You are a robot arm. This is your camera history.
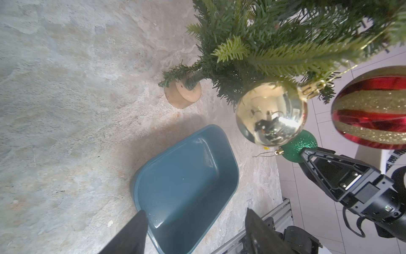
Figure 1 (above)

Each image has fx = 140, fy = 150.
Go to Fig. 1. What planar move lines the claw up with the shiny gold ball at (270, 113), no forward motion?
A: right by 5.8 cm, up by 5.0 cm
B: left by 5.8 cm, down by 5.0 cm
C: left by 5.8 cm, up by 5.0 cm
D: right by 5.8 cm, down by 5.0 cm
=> A
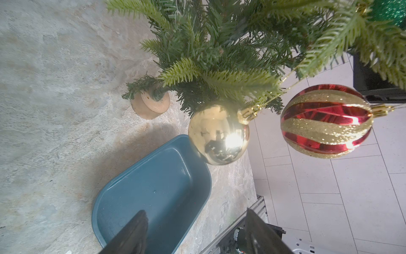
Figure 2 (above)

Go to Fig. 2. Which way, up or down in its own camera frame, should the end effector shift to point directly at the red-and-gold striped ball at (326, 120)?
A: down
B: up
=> B
